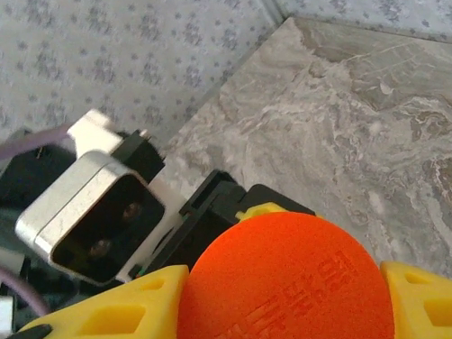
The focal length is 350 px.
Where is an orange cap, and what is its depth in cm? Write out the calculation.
Position in the image: (284, 290)
Edges: (183, 289), (387, 289)
Apparent size = 387 - 183 = 204 px
Real size ≈ 4.7 cm
Depth = focal length · real size / apparent size = 350 · 4.7 / 204 = 8.1 cm
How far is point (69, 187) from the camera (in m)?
0.131
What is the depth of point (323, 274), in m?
0.082
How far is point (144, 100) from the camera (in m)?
0.707
